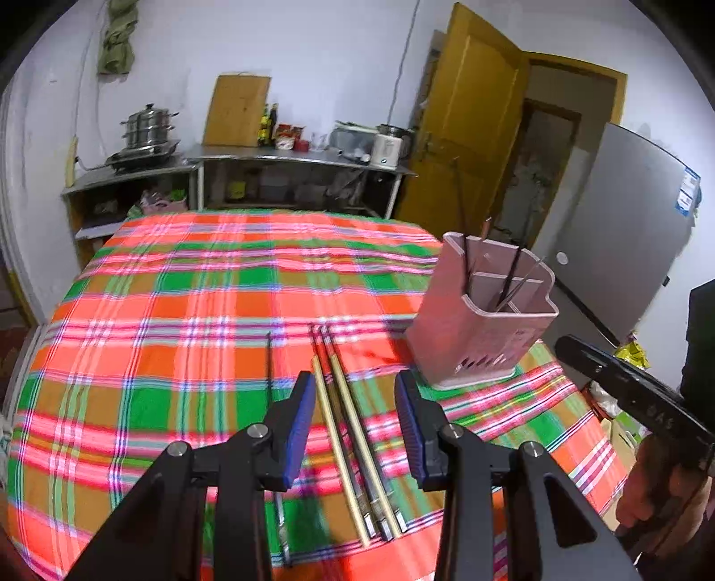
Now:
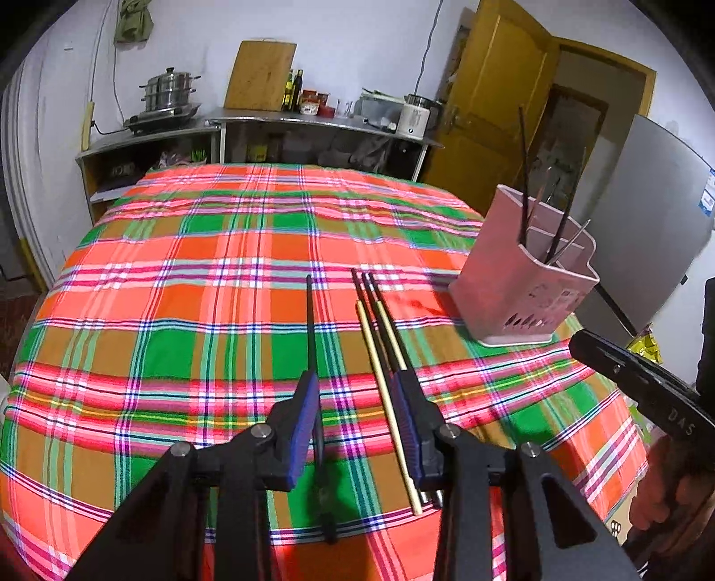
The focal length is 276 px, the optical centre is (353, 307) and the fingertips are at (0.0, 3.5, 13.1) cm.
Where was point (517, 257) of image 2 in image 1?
[463, 307]
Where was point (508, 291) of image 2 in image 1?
[459, 337]
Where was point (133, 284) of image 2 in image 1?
[115, 342]
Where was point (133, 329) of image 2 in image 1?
[118, 386]
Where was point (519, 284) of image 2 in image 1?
[468, 331]
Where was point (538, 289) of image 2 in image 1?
[487, 334]
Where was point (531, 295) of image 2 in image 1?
[481, 340]
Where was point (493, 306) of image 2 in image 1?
[446, 351]
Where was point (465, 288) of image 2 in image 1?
[421, 333]
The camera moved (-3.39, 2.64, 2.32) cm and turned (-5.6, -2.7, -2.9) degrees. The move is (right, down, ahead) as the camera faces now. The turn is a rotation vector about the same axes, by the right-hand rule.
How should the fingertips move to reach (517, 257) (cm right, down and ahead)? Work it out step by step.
In image 1: (463, 307)
Lens distortion: too large to triangulate
Estimated depth ≈ 20.7 cm
Right of the camera ≈ 14.3 cm
Down from the camera ≈ -4.3 cm
From the fingertips = (right, down, depth) - fingertips = (14.3, -4.3, 20.7) - (0.0, 3.5, 13.1) = (14.3, -7.8, 7.6) cm
Is that point where the fingertips would close? no
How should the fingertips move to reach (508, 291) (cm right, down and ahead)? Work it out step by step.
In image 1: (459, 337)
Lens distortion: too large to triangulate
Estimated depth ≈ 22.4 cm
Right of the camera ≈ 14.3 cm
Down from the camera ≈ -1.5 cm
From the fingertips = (right, down, depth) - fingertips = (14.3, -1.5, 22.4) - (0.0, 3.5, 13.1) = (14.3, -5.0, 9.3) cm
Is that point where the fingertips would close? no
